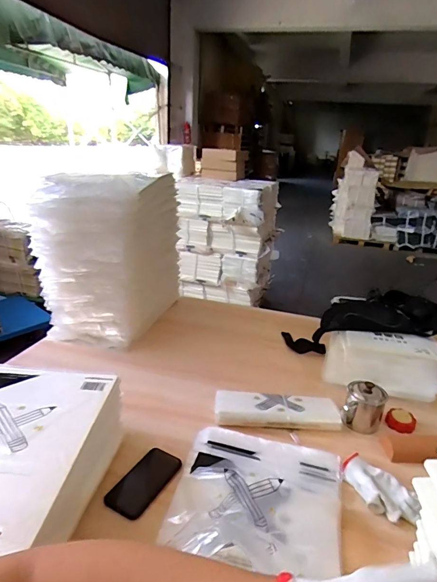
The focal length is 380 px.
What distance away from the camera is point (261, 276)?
276.8 centimetres

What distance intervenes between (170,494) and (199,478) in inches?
2.26

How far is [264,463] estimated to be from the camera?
74.6 centimetres

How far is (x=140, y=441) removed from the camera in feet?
2.70

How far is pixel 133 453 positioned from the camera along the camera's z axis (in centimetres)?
78.3

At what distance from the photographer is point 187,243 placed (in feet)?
8.80

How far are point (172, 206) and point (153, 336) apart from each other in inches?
16.62

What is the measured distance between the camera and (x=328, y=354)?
1069mm

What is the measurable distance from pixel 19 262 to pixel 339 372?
2.33m

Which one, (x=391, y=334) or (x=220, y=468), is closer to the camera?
(x=220, y=468)

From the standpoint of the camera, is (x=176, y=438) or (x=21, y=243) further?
(x=21, y=243)

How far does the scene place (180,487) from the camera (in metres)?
0.69

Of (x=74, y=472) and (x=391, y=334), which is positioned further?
(x=391, y=334)

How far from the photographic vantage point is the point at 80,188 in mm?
894

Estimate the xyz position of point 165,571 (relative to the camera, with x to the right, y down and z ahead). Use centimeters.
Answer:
(-3.8, 19.9, 26.7)

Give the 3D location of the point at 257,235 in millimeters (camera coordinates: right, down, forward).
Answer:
(259, -370, 2532)

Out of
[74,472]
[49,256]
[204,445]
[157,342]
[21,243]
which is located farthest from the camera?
[21,243]

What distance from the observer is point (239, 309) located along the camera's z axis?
143.8 cm

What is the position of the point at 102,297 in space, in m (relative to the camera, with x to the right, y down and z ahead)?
(-0.321, 0.019, 1.056)

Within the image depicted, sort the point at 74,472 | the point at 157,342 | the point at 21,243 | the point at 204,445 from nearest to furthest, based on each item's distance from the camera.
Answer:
the point at 74,472, the point at 204,445, the point at 157,342, the point at 21,243

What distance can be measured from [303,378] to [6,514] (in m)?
0.76

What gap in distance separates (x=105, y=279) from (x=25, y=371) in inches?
12.78

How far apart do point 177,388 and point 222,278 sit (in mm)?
1676
